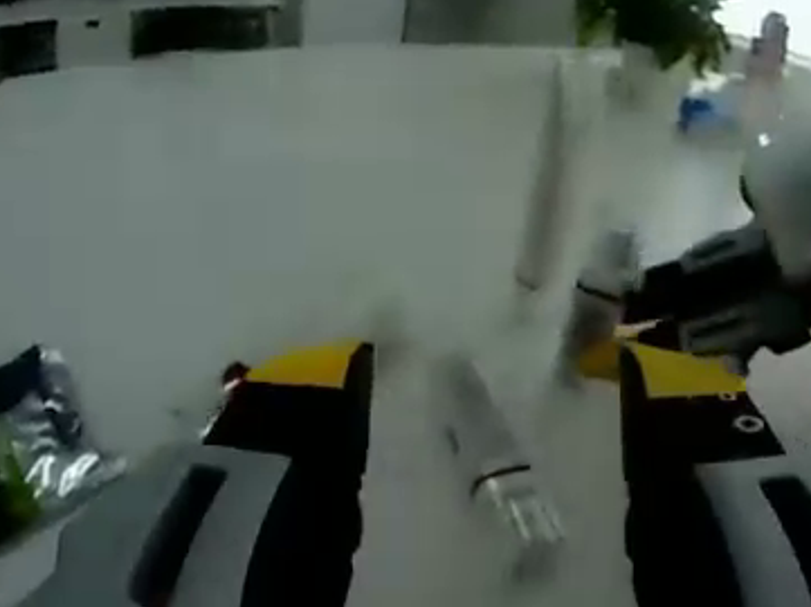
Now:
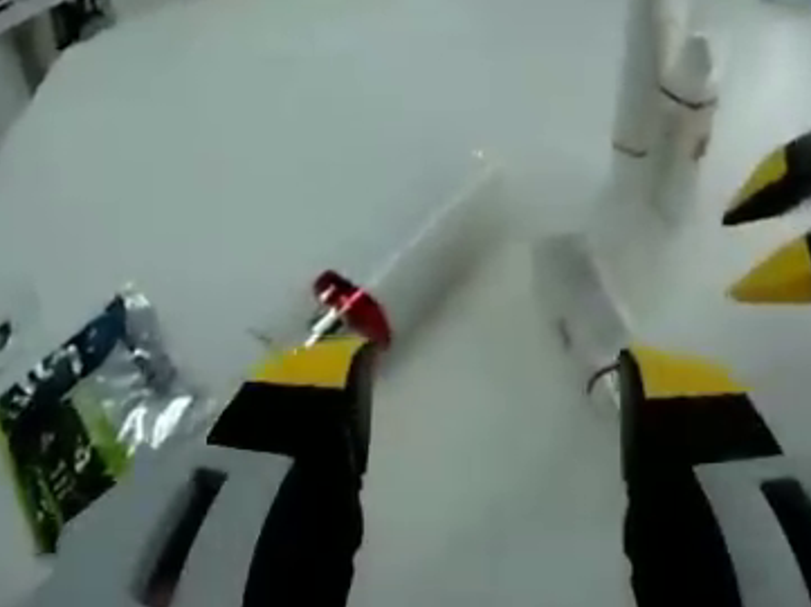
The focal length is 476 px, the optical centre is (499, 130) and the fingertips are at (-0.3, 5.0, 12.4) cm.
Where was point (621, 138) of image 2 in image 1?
[520, 269]
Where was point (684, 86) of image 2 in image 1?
[580, 236]
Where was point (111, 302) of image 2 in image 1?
[26, 350]
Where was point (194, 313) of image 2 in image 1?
[106, 380]
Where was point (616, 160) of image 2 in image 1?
[514, 290]
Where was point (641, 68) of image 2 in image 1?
[543, 209]
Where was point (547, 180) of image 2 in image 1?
[447, 304]
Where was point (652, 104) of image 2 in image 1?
[549, 244]
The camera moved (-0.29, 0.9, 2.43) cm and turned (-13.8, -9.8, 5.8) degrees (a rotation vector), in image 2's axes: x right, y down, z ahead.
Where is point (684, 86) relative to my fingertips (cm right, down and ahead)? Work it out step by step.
Same point in image 1: (580, 236)
Lens distortion: too large to triangulate
Estimated depth ≈ 23.9 cm
Right of the camera ≈ 9.8 cm
Down from the camera ≈ -2.3 cm
Offset = (right, down, depth) − fingertips = (9.8, -2.3, 23.9) − (-0.3, 5.0, 12.4) = (10.1, -7.3, 11.5) cm
Between the fingers? no
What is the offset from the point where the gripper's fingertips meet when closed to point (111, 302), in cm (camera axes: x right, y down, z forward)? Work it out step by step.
Same point in image 1: (26, 350)
Lens distortion: too large to triangulate
Estimated depth ≈ 21.4 cm
Right of the camera ≈ -24.9 cm
Down from the camera ≈ 11.0 cm
Offset = (right, down, depth) − fingertips = (-24.9, 11.0, 21.4) − (-0.3, 5.0, 12.4) = (-24.6, 6.0, 9.0) cm
Between the fingers? no
